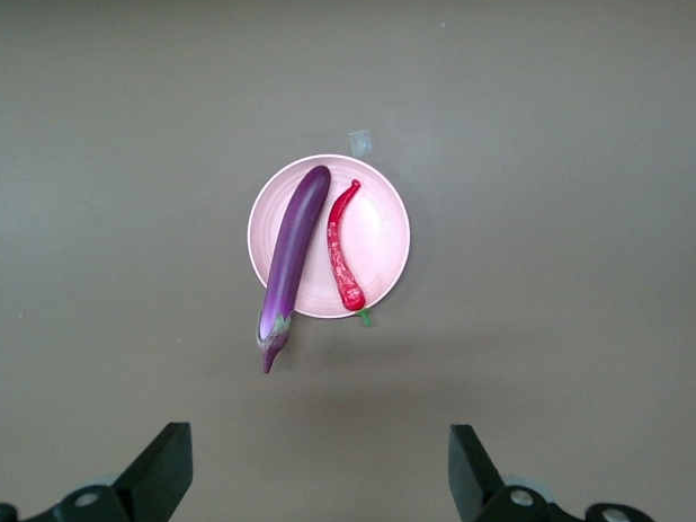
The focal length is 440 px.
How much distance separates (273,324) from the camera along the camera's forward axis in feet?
1.62

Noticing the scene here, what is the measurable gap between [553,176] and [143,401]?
1.978 ft

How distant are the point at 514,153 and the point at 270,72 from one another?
318 millimetres

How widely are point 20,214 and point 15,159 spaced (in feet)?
0.24

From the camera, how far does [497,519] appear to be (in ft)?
0.31

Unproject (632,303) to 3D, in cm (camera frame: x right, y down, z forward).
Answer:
(34.7, 5.2, 52.6)

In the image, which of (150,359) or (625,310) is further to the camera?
(150,359)

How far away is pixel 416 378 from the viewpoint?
0.55 metres

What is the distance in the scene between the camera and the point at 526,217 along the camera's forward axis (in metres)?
0.53

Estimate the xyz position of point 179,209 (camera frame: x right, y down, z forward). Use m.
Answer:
(-0.219, -0.067, 0.567)

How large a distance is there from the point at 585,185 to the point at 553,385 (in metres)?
0.25

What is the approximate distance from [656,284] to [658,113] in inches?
8.03

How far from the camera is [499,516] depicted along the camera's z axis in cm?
9.5

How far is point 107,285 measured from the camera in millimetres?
579

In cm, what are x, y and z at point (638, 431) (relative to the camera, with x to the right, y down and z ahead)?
(35.9, 21.1, 53.1)

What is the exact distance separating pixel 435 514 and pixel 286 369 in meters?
0.27

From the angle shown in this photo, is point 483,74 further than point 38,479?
No

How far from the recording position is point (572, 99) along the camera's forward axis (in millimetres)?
523

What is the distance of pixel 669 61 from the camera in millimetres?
513

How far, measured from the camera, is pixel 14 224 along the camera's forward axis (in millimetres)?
586

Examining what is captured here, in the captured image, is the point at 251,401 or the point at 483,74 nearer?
the point at 483,74
